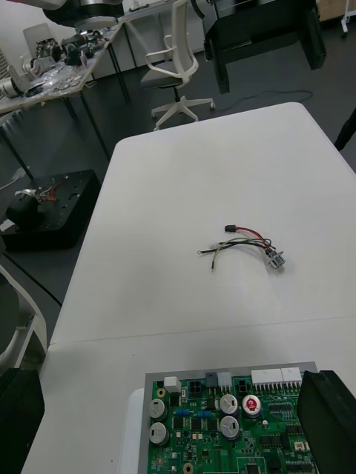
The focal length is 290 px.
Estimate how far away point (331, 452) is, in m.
0.079
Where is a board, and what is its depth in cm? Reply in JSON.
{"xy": [277, 438], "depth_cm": 27.7}
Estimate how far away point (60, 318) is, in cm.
63.4
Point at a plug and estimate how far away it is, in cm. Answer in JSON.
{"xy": [276, 261], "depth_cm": 58.7}
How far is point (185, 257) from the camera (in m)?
0.672
